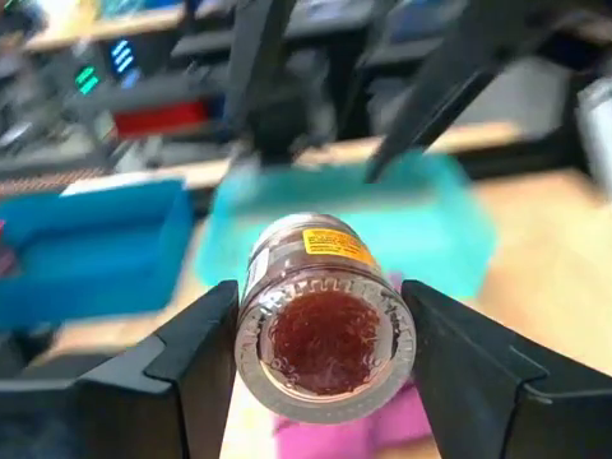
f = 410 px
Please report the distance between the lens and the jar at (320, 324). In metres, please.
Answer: 0.085
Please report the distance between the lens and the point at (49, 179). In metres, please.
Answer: 3.079
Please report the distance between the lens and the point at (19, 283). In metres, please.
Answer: 0.370
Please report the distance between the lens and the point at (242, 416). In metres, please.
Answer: 0.299
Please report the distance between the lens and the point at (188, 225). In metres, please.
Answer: 0.504
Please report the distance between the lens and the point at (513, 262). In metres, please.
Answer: 0.402
